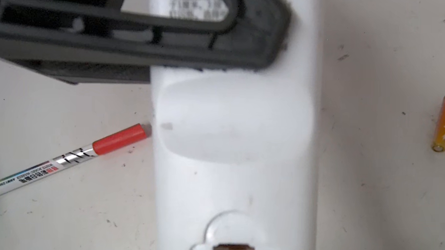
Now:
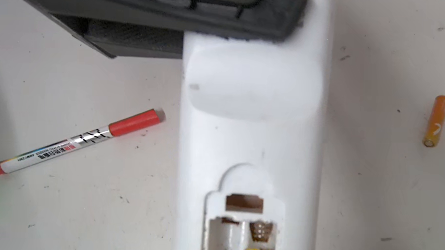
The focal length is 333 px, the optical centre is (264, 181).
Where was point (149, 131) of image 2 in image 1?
[135, 147]
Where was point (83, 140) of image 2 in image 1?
[65, 160]
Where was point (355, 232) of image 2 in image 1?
[361, 249]
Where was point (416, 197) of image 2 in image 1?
[426, 208]
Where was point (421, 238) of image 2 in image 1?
out of view
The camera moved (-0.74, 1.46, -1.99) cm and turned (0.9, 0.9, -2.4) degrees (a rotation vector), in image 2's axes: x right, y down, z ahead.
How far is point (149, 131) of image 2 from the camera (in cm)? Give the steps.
In image 1: (135, 147)
Lens distortion: small
With the camera's turn undone = (135, 147) rotated by (-0.9, -0.9, 2.4) degrees = (131, 147)
Disparity in x = 131 - 149 = -18 px
Pixels from centre = 131 - 264 = -133 px
Depth = (focal length * move right - pixels from centre * move ahead) / disparity = (333 * (-0.74) - (-133) * (-1.99)) / (-18) = (-246.42 - 264.67) / (-18) = -511.09 / (-18) = 28.4 cm
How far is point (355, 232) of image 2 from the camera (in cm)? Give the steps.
In image 1: (361, 249)
Lens distortion: small
With the camera's turn undone = (361, 249) rotated by (-0.9, -0.9, 2.4) degrees = (353, 258)
Disparity in y = 258 - 232 = 26 px
Pixels from centre = 258 - 181 = 77 px
Depth = (focal length * move down - pixels from centre * move ahead) / disparity = (333 * 1.46 - 77 * (-1.99)) / 26 = (486.18 - (-153.23)) / 26 = 639.41 / 26 = 24.6 cm
